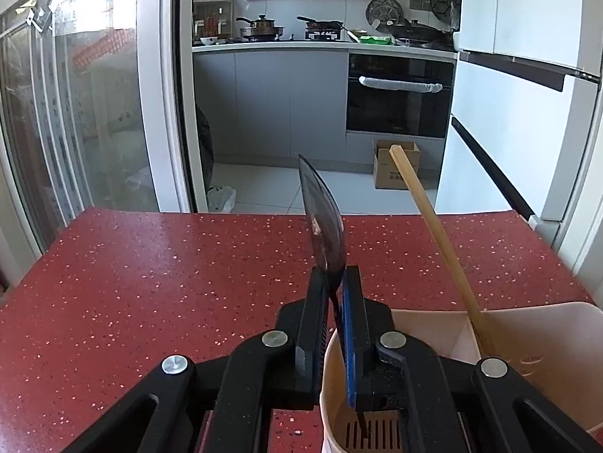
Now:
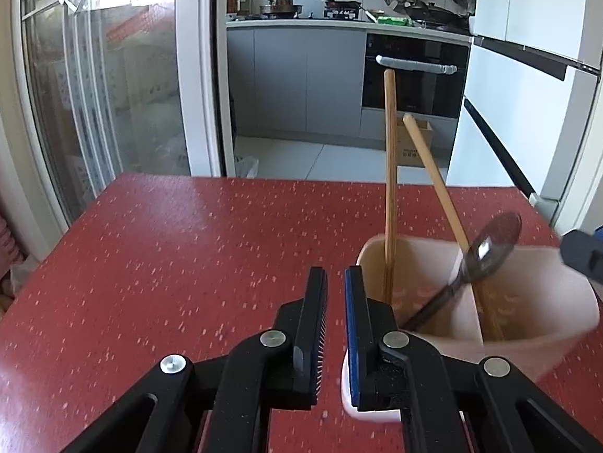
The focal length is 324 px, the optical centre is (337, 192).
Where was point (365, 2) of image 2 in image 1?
[347, 22]
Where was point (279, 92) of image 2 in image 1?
[261, 117]
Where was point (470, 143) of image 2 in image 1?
[461, 163]
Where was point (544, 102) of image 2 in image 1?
[540, 115]
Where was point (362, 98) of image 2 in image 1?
[346, 121]
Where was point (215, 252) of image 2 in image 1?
[177, 303]
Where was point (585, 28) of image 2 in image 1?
[583, 34]
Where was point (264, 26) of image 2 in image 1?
[245, 50]
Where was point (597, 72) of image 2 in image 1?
[597, 79]
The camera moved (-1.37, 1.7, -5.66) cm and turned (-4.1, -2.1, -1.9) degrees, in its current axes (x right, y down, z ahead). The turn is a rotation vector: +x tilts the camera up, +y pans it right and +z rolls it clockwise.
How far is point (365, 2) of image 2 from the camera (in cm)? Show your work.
Match in image 1: (347, 22)
Lens distortion: too large to triangulate
Estimated depth ≈ 201.8 cm
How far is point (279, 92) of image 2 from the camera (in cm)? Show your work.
Match in image 1: (261, 117)
Lens distortion: small
Corrected for the turn = (261, 117) rotated by (4.1, 2.1, 1.9) degrees = (275, 90)
Shift in x = 275 - 279 = -4 px, too small to triangulate
Estimated depth ≈ 195.9 cm
